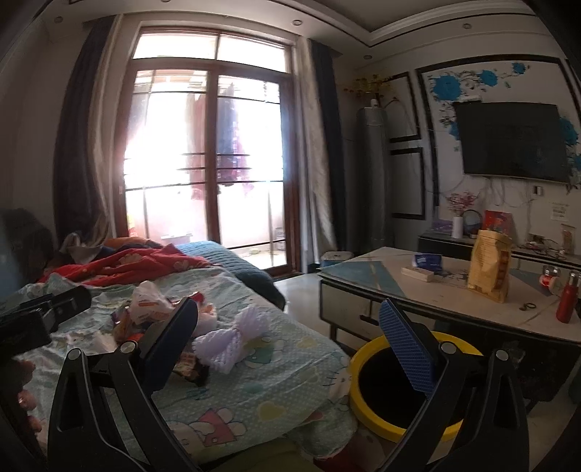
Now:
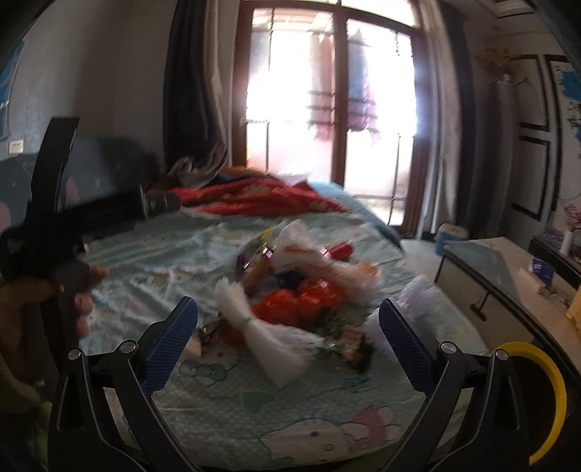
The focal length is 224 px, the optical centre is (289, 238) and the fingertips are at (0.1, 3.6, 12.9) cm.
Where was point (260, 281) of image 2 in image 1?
[126, 332]
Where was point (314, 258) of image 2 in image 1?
[160, 307]
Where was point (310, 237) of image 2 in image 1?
[162, 292]
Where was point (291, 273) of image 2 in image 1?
[146, 322]
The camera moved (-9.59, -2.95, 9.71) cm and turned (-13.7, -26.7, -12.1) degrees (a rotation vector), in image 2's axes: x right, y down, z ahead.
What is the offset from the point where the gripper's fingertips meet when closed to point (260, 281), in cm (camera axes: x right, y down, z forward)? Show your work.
Same point in image 1: (126, 332)
Lens distortion: too large to triangulate
Depth by eye: about 32.2 cm
Right of the camera: about -4.3 cm
Down from the camera: about 6.3 cm
Offset = (right, down, depth) - fingertips = (-4.3, 6.3, 32.2) - (0.1, 3.6, 12.9) = (-4.4, 2.7, 19.3) cm
If I closed now, would that point be between the fingertips? no
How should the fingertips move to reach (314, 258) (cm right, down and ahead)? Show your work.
Same point in image 1: (160, 307)
Lens distortion: too large to triangulate
Depth by eye: about 30.8 cm
Right of the camera = (x - centre x) * depth / focal length = (314 - 289) * 30.8 / 224 = 3.4 cm
Down from the camera = (y - centre y) * depth / focal length = (258 - 238) * 30.8 / 224 = 2.8 cm
Offset = (right, down, depth) - fingertips = (3.4, 2.8, 30.8) - (0.1, 3.6, 12.9) = (3.3, -0.8, 17.9) cm
If I closed now, would that point be between the fingertips? no
